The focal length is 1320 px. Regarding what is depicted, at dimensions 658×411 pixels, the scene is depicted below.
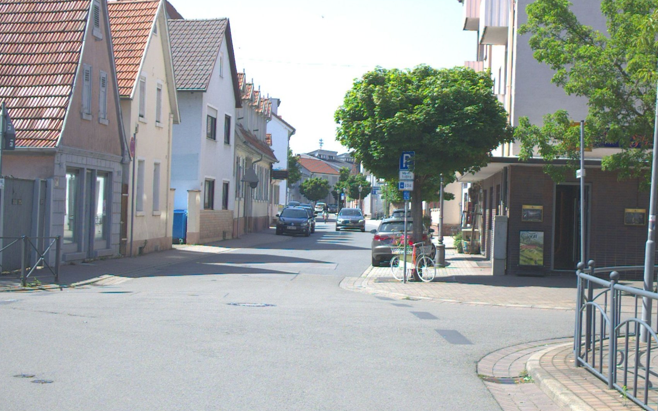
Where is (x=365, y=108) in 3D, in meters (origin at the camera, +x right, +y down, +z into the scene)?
(0.86, -2.28, 31.26)

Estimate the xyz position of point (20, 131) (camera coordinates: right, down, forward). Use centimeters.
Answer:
(-620, -148, 2659)

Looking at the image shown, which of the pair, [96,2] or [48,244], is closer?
[48,244]

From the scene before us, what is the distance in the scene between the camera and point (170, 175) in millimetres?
42668

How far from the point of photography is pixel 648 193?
3253 cm

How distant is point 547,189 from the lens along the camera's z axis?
32.8 m

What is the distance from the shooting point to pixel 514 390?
12411 millimetres

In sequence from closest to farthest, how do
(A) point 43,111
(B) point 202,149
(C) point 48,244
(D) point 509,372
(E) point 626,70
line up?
(D) point 509,372 → (E) point 626,70 → (C) point 48,244 → (A) point 43,111 → (B) point 202,149

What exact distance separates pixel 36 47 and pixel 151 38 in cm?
705

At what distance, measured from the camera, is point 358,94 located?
3196cm

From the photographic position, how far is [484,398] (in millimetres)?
11491

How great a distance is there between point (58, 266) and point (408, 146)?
332 inches

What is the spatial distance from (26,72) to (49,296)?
12028 mm

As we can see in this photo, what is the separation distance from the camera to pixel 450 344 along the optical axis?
629 inches

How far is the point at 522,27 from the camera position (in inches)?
1329

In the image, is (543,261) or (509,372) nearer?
(509,372)

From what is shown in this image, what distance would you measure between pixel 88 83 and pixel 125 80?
391 cm

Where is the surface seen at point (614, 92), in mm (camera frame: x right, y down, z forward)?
(5657, -2233, 26205)

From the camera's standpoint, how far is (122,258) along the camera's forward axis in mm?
35484

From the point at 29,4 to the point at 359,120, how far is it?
367 inches

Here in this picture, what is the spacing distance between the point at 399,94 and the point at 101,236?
9.46 meters

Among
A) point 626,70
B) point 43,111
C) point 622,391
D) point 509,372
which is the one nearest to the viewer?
point 622,391
